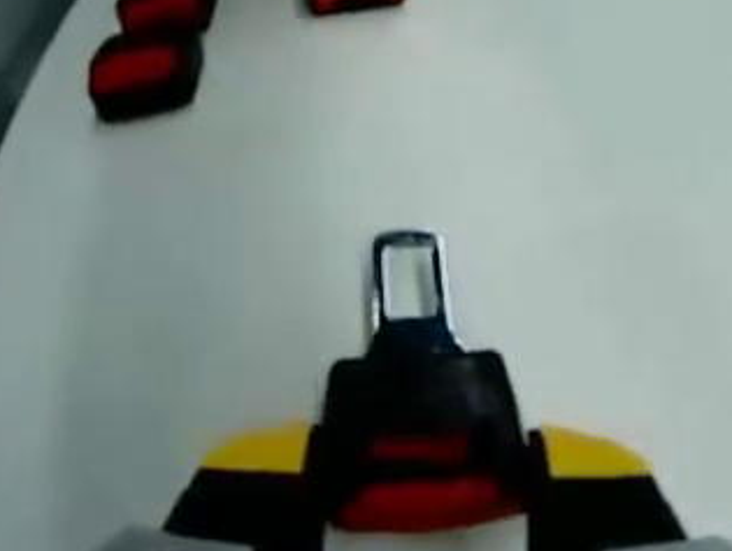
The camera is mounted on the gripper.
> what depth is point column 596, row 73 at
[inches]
7.6 inches
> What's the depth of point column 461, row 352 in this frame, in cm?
13.2 centimeters
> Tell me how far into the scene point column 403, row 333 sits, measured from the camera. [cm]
14.0 centimeters
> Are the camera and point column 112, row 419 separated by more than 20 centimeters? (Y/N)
N
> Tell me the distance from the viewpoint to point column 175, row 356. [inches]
5.9 inches
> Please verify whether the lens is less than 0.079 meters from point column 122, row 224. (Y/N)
N
